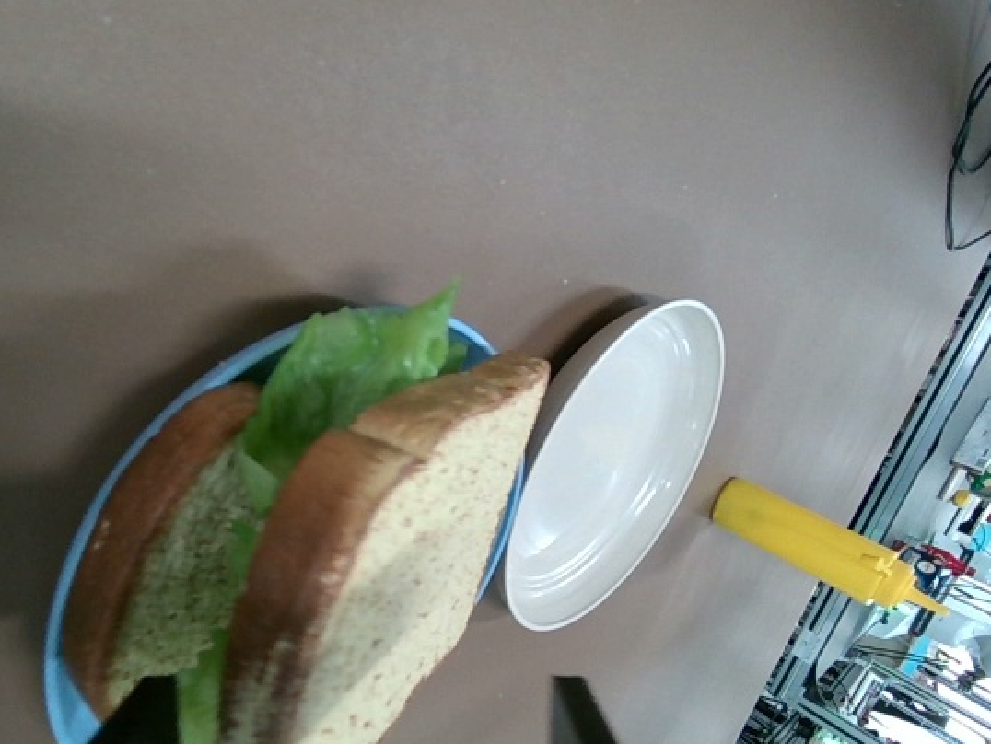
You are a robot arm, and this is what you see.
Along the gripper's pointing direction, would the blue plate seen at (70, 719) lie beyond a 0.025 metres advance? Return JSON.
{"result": true}
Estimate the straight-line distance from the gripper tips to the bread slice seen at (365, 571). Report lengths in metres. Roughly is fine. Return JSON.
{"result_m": 0.03}
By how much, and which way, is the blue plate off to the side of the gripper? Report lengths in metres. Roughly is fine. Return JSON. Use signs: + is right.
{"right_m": -0.09}
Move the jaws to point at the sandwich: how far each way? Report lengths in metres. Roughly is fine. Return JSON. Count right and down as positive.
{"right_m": -0.01, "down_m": -0.04}
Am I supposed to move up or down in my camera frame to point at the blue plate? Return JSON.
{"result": "down"}
